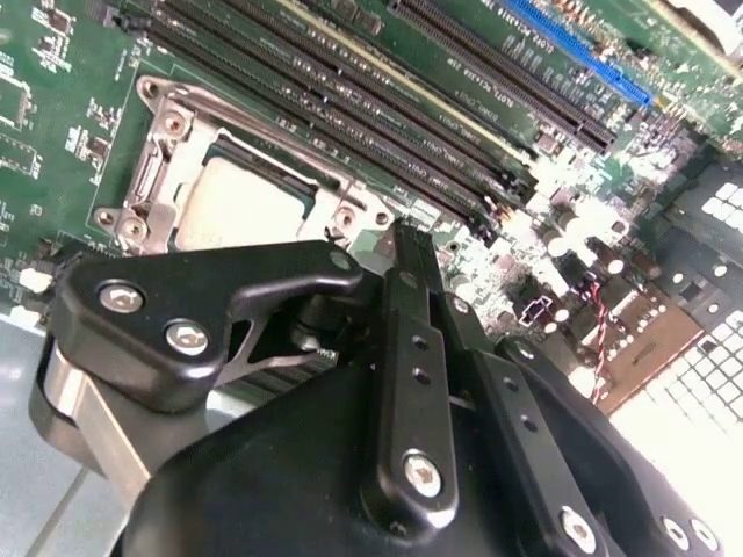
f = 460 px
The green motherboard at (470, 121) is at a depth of 6.4 inches.
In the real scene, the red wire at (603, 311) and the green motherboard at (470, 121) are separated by 3.4 inches, point to point.
